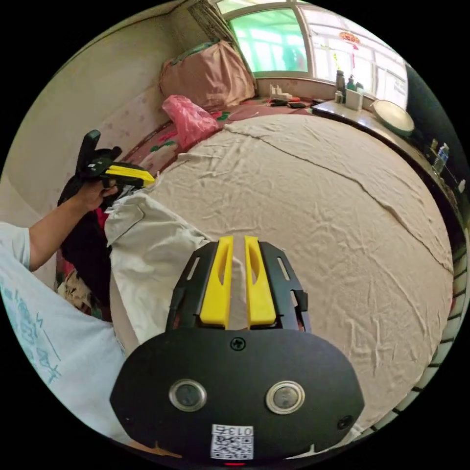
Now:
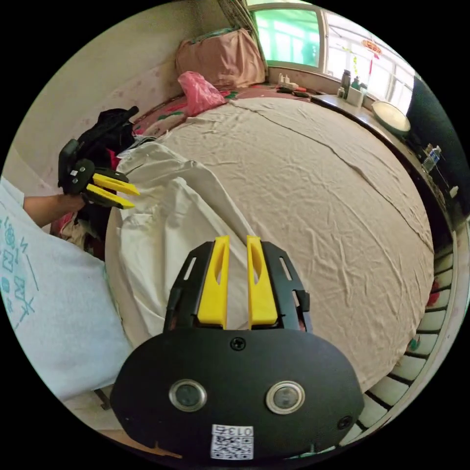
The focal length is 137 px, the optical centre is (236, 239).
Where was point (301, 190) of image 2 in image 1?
[336, 265]
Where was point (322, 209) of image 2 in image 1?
[359, 287]
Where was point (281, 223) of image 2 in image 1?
[316, 317]
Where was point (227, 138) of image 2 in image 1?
[232, 185]
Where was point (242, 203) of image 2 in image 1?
hidden
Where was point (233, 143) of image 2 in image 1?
[241, 194]
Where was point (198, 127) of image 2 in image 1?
[193, 168]
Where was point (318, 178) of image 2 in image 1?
[354, 241]
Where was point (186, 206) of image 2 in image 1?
hidden
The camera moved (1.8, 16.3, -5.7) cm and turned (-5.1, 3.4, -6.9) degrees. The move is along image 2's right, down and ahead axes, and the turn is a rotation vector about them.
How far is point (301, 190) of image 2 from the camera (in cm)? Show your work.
Match in image 1: (336, 265)
Lens distortion: too large to triangulate
Depth by eye ~ 28.3 cm
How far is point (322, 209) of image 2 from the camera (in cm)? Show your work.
Match in image 1: (359, 287)
Lens distortion: too large to triangulate
Depth by eye ~ 26.1 cm
